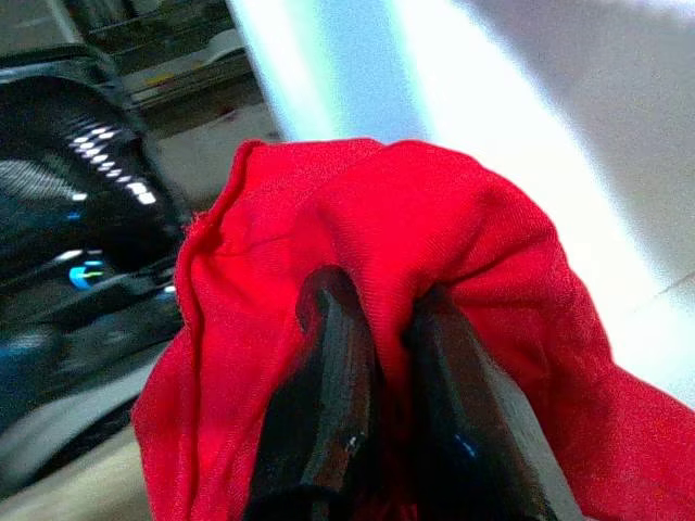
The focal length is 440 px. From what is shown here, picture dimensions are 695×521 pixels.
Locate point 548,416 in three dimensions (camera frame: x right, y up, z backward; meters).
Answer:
(0.045, -0.036, -0.099)

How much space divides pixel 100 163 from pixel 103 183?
0.102 feet

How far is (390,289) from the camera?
77 mm

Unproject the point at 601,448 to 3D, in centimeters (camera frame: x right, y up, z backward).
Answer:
(5.8, -4.4, -10.0)

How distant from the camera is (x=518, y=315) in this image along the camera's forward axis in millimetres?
99

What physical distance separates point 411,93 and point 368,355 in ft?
0.635

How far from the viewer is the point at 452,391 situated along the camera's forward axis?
63mm

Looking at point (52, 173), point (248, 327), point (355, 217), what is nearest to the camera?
point (355, 217)

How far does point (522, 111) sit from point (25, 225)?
25.19 inches

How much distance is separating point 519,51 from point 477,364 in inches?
8.91

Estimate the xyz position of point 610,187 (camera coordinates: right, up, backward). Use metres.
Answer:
(0.167, 0.044, -0.277)

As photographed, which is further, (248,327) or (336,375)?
(248,327)

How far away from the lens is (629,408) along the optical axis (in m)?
0.105

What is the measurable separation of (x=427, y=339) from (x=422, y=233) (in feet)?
0.072

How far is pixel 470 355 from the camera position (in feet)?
0.219

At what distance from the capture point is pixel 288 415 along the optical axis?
0.197 ft

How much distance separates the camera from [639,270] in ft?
0.974

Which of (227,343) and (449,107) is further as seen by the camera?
(449,107)

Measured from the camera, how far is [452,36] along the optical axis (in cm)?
22.6

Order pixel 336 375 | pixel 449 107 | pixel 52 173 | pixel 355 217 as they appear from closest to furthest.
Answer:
pixel 336 375 → pixel 355 217 → pixel 449 107 → pixel 52 173

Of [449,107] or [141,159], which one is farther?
[141,159]

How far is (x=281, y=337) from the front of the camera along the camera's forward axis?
0.108 m

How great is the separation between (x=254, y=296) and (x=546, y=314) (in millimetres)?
73
